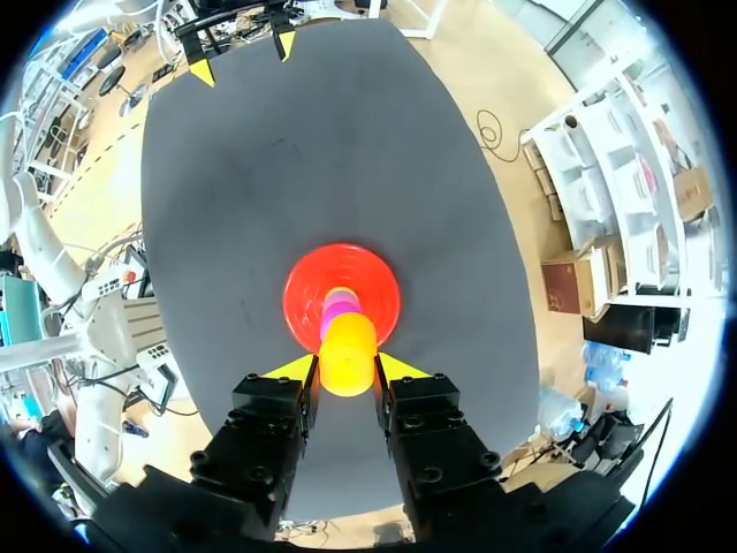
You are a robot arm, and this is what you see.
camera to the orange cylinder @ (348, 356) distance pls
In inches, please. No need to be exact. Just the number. 5
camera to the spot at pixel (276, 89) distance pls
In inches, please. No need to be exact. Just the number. 14
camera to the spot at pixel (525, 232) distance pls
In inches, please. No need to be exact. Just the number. 45
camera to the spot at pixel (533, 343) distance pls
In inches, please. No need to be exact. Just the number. 15
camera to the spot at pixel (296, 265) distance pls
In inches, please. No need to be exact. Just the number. 14
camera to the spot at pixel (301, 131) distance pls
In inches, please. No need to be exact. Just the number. 14
